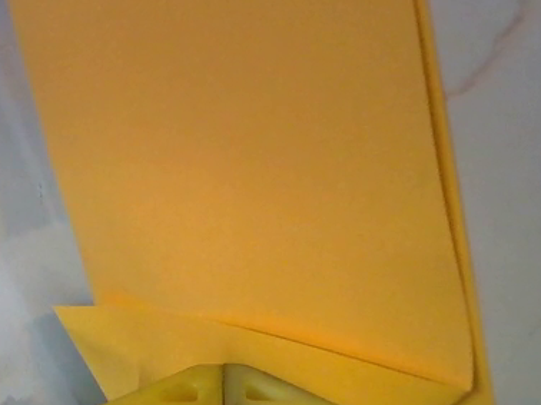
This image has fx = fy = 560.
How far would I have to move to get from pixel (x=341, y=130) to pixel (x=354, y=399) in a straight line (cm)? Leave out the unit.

3.6

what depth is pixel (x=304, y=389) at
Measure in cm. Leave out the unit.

8.2

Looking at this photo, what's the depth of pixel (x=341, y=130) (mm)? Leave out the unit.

65

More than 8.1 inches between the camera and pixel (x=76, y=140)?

nope

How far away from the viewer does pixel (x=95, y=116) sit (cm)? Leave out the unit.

10.9

